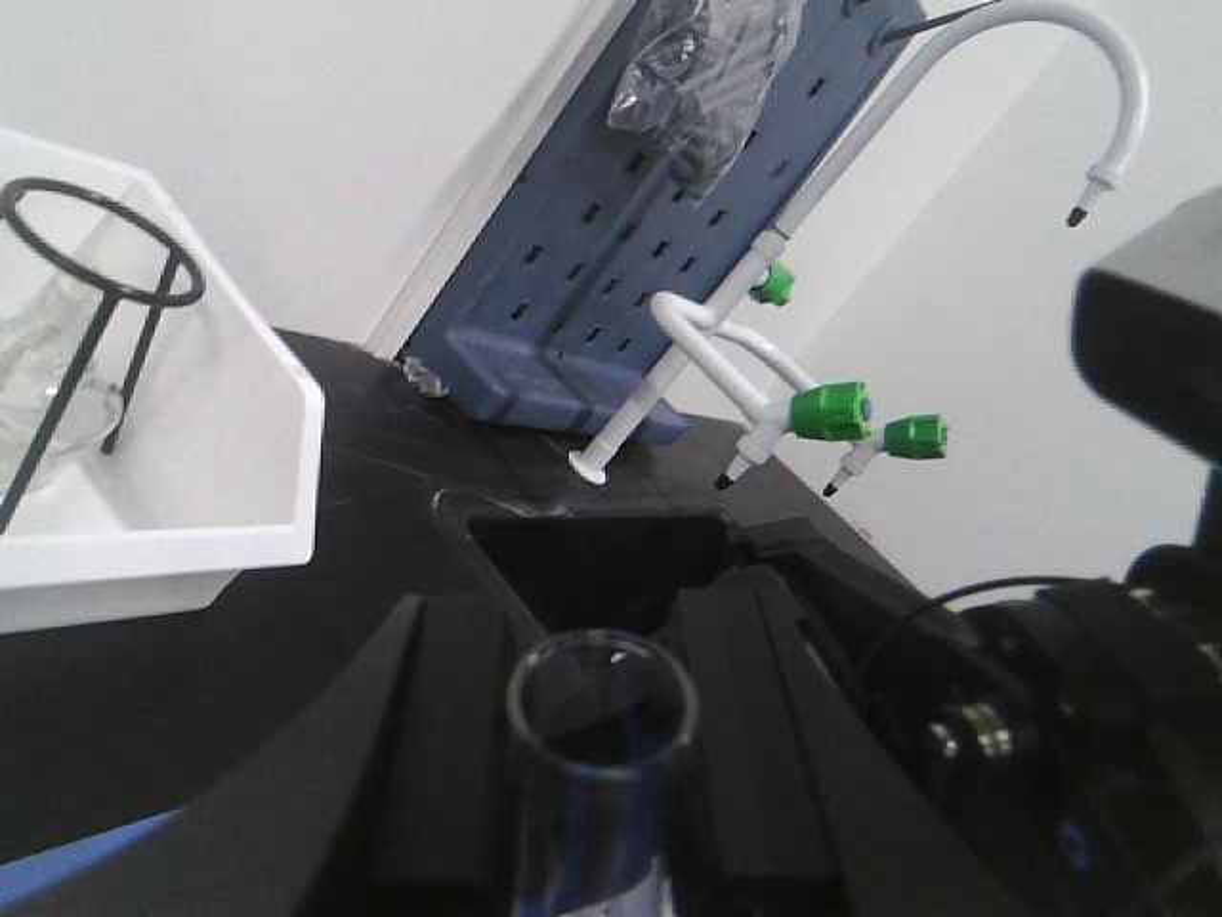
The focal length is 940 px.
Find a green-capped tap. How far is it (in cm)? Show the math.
Location: (829, 411)
Endpoints: (791, 411), (869, 411)
Size in the image = 869 - 791 = 78 px
Actual size ≈ 5.2 cm
Distance from the camera = focal length * actual size / size in the image = 940 * 5.2 / 78 = 62.7 cm
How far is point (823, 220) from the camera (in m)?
1.21
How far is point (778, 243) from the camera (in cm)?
80.4
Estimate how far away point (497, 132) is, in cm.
73.5
